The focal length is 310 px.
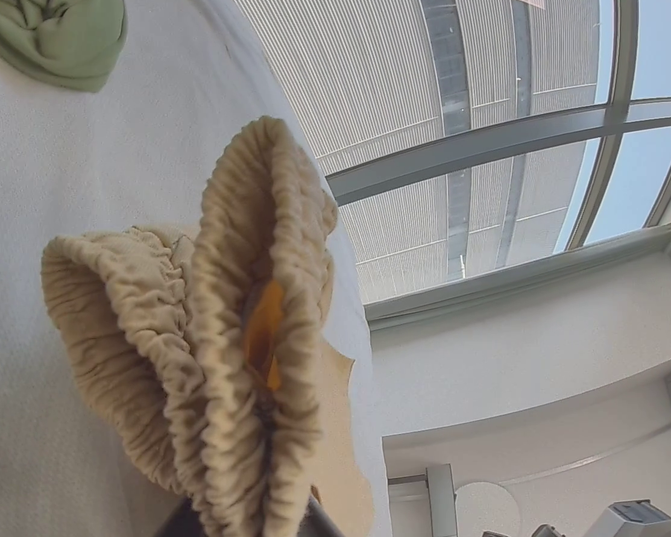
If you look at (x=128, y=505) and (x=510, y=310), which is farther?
(x=510, y=310)

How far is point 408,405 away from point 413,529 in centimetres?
112.6

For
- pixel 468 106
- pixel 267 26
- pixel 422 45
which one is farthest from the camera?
pixel 468 106

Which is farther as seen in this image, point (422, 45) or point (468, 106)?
point (468, 106)

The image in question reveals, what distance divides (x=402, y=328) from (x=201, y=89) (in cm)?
211.0

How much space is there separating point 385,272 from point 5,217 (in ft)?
6.557

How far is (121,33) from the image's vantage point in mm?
119

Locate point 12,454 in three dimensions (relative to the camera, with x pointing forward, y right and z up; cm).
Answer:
(4.7, -8.9, -5.2)

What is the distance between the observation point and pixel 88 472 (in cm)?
6.9

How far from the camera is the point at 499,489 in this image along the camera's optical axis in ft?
6.715

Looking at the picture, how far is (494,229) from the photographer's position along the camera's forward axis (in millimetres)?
1908

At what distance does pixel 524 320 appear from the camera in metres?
2.024

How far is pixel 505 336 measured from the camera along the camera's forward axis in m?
2.014

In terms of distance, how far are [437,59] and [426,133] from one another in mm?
350

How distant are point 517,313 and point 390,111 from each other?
1536mm

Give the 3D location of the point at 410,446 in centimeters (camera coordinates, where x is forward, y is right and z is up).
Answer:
(219.7, 63.8, -131.5)

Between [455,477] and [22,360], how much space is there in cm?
281.1

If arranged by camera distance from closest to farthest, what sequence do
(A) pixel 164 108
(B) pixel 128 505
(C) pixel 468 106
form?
1. (B) pixel 128 505
2. (A) pixel 164 108
3. (C) pixel 468 106

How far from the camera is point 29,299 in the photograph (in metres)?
0.069

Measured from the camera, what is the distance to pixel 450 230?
1858 millimetres

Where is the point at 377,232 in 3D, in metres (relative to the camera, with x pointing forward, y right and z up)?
(1.782, 0.234, 0.196)

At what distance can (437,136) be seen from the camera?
58.39 inches

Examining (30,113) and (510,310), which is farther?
(510,310)
